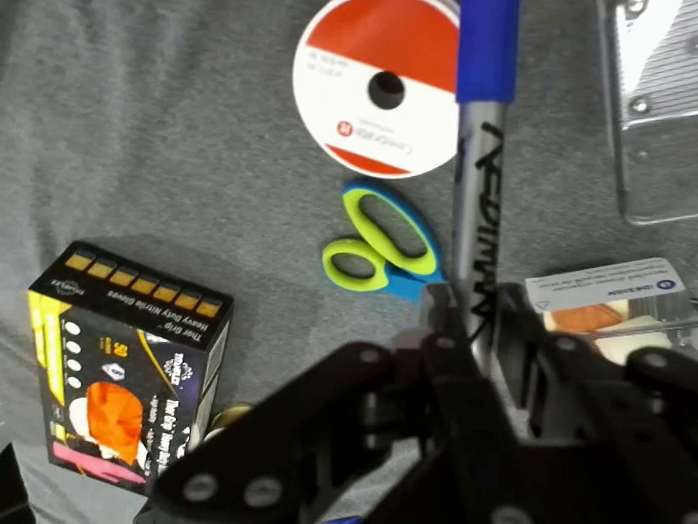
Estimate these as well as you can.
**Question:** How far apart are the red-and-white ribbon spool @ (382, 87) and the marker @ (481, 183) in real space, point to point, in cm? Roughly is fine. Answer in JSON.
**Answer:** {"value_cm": 15}

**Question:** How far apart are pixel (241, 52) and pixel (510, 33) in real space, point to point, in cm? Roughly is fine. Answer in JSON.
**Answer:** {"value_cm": 20}

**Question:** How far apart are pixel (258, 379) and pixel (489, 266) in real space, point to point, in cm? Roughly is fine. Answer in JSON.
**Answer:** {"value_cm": 37}

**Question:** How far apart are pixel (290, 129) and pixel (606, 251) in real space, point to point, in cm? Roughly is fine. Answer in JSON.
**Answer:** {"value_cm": 21}

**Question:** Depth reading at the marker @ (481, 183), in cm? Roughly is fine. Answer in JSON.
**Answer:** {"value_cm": 15}

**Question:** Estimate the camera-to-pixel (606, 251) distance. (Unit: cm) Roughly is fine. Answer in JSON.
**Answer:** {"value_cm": 33}

